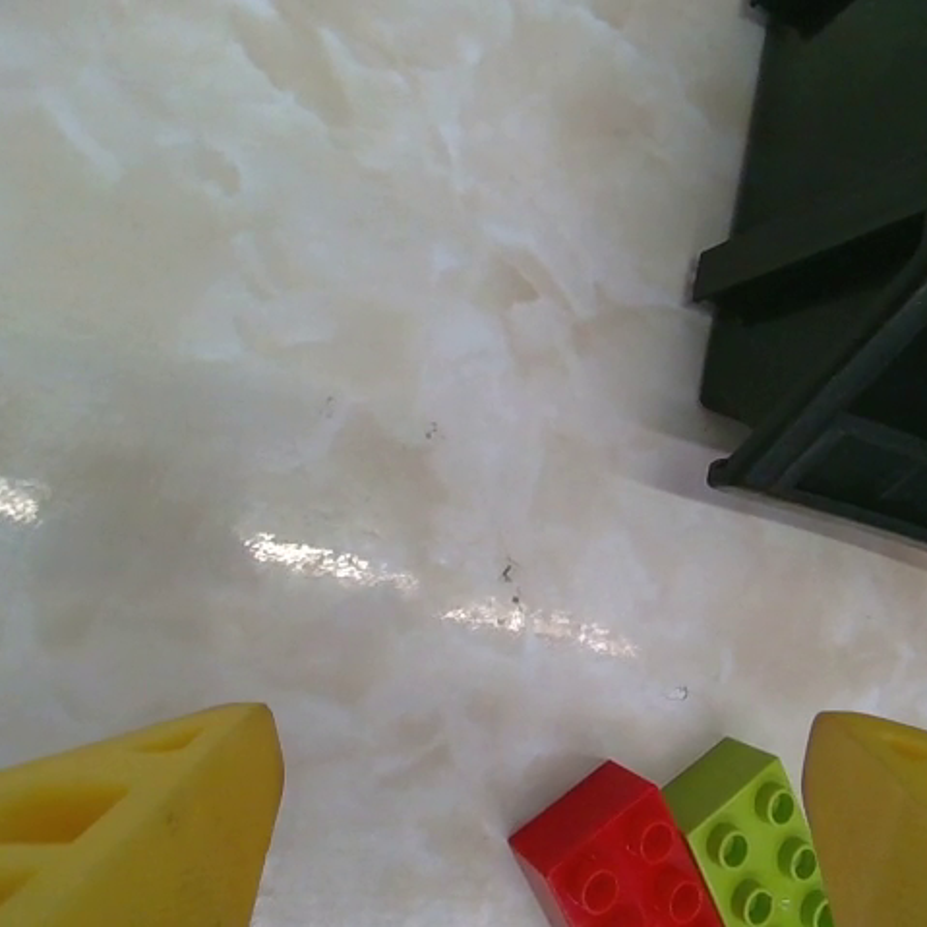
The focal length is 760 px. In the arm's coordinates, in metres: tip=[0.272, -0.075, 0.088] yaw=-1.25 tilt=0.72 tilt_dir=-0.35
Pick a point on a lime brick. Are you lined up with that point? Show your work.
Lime brick: at (753, 840)
Spot straight below the gripper: (370, 657)
Offset right in the image ≈ 0.087 m
Offset up in the image ≈ -0.046 m
Image right, in the arm's axes = (cos(yaw), sin(yaw)) = (cos(-1.25), sin(-1.25)) = (0.315, -0.949)
Image up, in the arm's axes = (-sin(yaw), cos(yaw)) = (0.949, 0.315)
Move = offset right * image right + offset up * image up = 0.087 * (0.315, -0.949) + (-0.046) * (0.949, 0.315) = (-0.016, -0.097) m
New position = tip + move = (0.272, -0.075) + (-0.016, -0.097) = (0.256, -0.172) m
Distance to move = sqrt((-0.016)^2 + (-0.097)^2) = 0.098 m
Lined up (within 0.02 m)? 0.098 >= 0.02, so no
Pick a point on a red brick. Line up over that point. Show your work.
Red brick: at (608, 858)
Spot straight below the gripper: (370, 657)
Offset right in the image ≈ 0.047 m
Offset up in the image ≈ -0.043 m
Image right, in the arm's axes = (cos(yaw), sin(yaw)) = (cos(-1.25), sin(-1.25)) = (0.315, -0.949)
Image up, in the arm's axes = (-sin(yaw), cos(yaw)) = (0.949, 0.315)
Move = offset right * image right + offset up * image up = 0.047 * (0.315, -0.949) + (-0.043) * (0.949, 0.315) = (-0.026, -0.058) m
New position = tip + move = (0.272, -0.075) + (-0.026, -0.058) = (0.246, -0.133) m
Distance to move = sqrt((-0.026)^2 + (-0.058)^2) = 0.064 m
Lined up before moving (within 0.02 m)? 0.064 >= 0.02, so no
